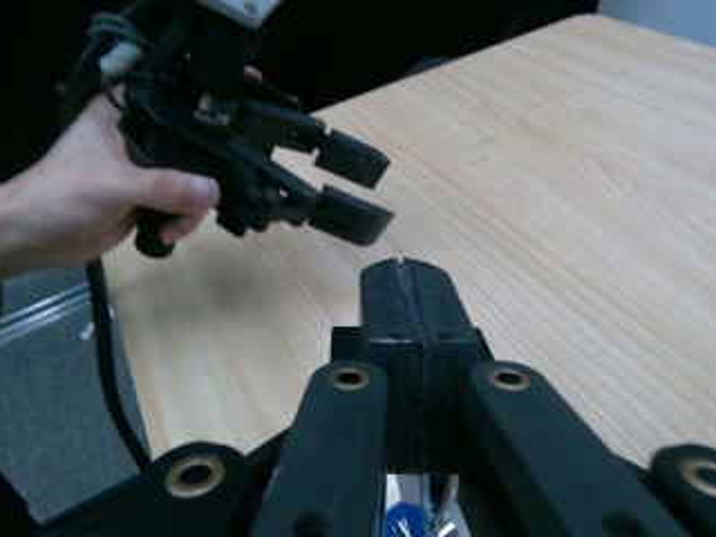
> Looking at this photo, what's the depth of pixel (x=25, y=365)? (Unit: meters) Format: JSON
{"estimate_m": 1.126}
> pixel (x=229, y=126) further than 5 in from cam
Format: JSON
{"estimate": true}
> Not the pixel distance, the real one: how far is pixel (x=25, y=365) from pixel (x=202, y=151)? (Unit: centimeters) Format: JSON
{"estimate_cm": 118.3}
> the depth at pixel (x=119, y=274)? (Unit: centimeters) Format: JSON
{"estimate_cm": 35.3}
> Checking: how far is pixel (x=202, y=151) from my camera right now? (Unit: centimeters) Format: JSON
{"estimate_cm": 21.7}
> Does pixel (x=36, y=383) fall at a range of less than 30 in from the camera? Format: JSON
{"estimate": false}
